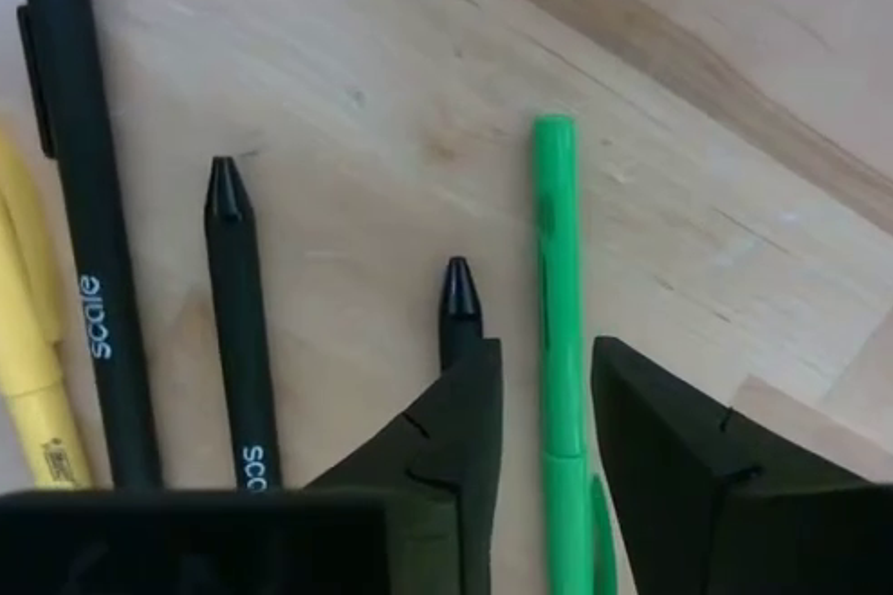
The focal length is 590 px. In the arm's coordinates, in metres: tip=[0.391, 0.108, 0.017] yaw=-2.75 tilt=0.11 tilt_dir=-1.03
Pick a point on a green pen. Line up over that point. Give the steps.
Green pen: at (556, 273)
Going straight down, the gripper lands at: (550, 329)
Gap right in the image ≈ 0.001 m
Gap up in the image ≈ 0.013 m
Image right, in the arm's axes = (cos(yaw), sin(yaw)) = (cos(-2.75), sin(-2.75)) = (-0.924, -0.382)
Image up, in the arm's axes = (-sin(yaw), cos(yaw)) = (0.382, -0.924)
Move = gap right × image right + gap up × image up = 0.001 × (-0.924, -0.382) + 0.013 × (0.382, -0.924) = (0.004, -0.012) m
Goal = tip + move = (0.391, 0.108) + (0.004, -0.012) = (0.395, 0.096) m
Distance to move = √(0.004² + (-0.012)²) = 0.013 m
Lined up to begin with (within 0.02 m)? 0.013 < 0.02, so yes
